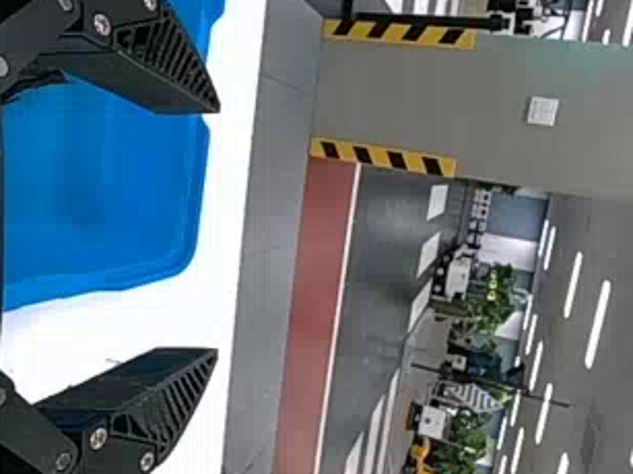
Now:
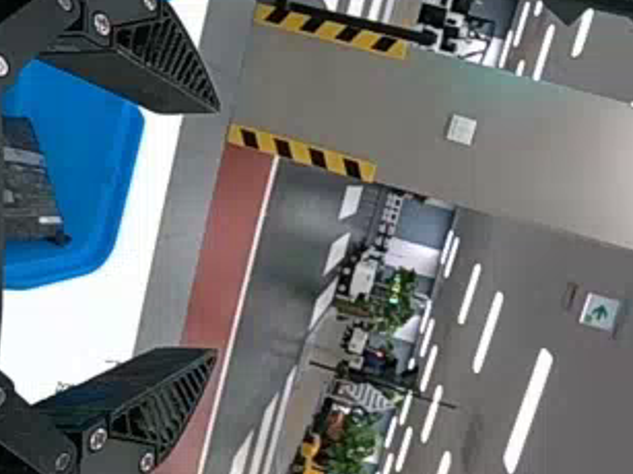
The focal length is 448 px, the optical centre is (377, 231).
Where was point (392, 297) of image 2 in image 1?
[490, 294]
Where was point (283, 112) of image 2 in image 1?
[359, 119]
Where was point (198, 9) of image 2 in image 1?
[255, 28]
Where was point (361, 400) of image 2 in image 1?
[468, 401]
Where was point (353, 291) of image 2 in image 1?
[449, 291]
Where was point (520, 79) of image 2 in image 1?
[607, 47]
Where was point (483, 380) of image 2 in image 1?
[597, 375]
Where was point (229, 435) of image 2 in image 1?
[341, 436]
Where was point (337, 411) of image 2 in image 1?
[444, 412]
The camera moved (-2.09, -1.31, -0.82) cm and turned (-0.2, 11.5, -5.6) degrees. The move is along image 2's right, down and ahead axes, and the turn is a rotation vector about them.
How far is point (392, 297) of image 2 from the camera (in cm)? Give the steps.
In image 1: (490, 294)
Lens distortion: small
Without the rotation = (490, 294) rotated by (0.2, -11.5, 5.6) degrees = (392, 297)
Disparity in x = 392 − 392 = 0 px, too small to triangulate
Depth by eye ≈ 981.4 cm
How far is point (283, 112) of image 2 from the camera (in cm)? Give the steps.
In image 1: (359, 119)
Lens distortion: small
Without the rotation = (359, 119) rotated by (0.2, -11.5, 5.6) degrees = (279, 109)
Disparity in x = 279 − 283 = -4 px, too small to triangulate
Depth by eye ≈ 229.2 cm
